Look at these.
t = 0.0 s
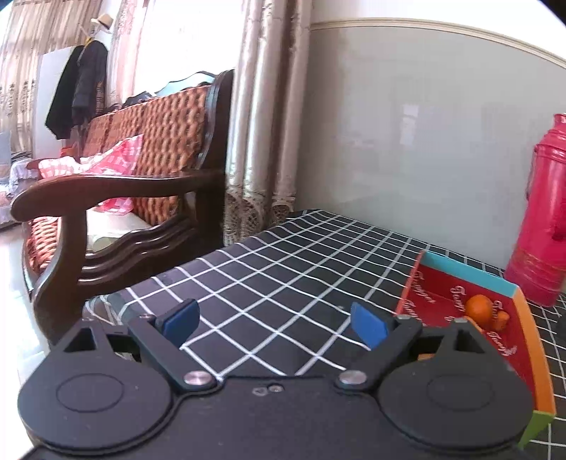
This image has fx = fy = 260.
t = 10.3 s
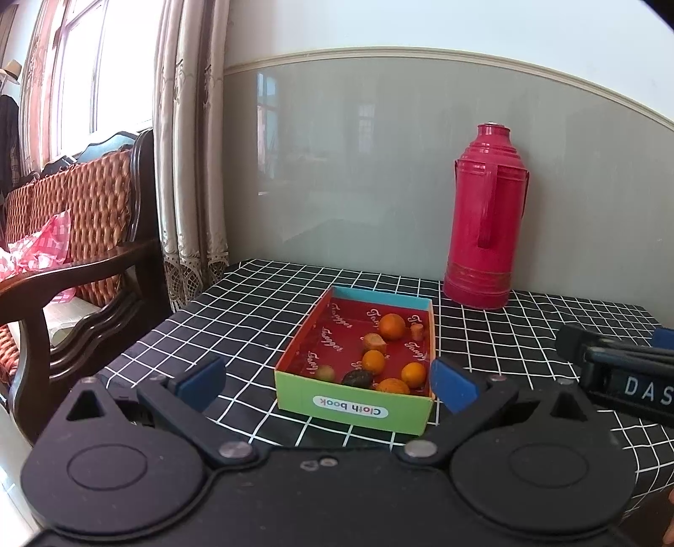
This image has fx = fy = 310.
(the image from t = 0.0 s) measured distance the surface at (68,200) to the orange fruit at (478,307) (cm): 69
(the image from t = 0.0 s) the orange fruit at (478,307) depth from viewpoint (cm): 25
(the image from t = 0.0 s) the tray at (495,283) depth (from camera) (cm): 26
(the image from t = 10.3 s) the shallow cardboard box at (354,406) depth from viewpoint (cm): 29
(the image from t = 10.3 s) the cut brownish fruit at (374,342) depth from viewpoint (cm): 42
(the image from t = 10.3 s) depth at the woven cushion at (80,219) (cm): 79
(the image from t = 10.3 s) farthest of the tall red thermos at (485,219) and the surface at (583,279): surface at (583,279)
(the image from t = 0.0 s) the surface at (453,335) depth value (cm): 8
